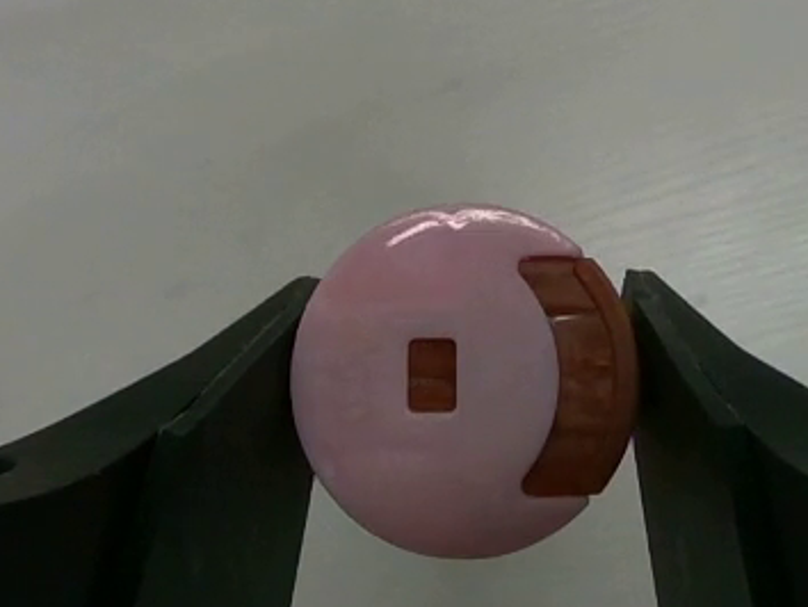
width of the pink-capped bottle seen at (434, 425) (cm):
4.5
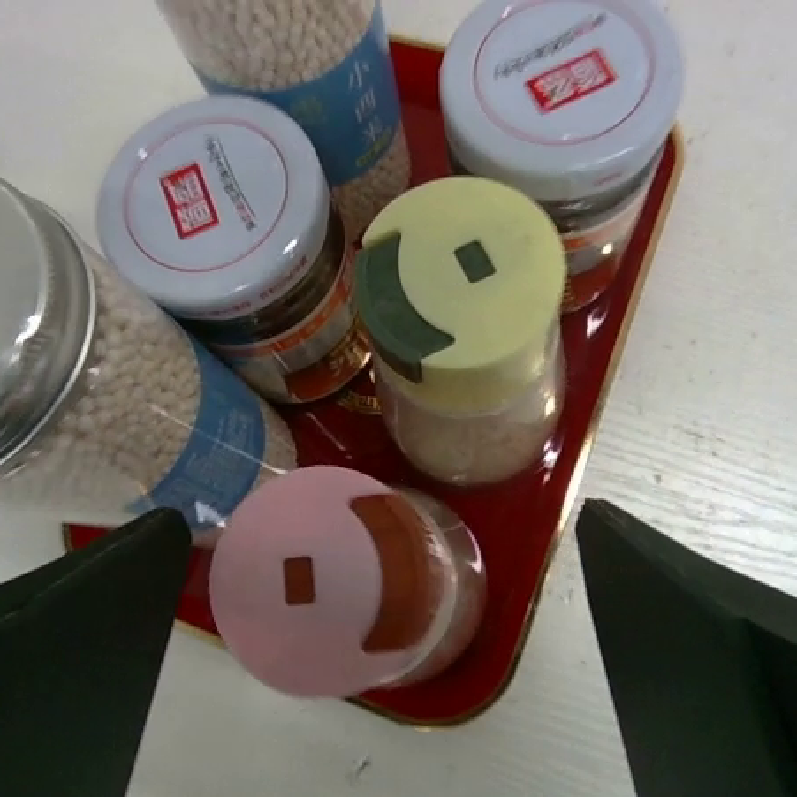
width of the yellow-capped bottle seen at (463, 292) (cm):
4.2
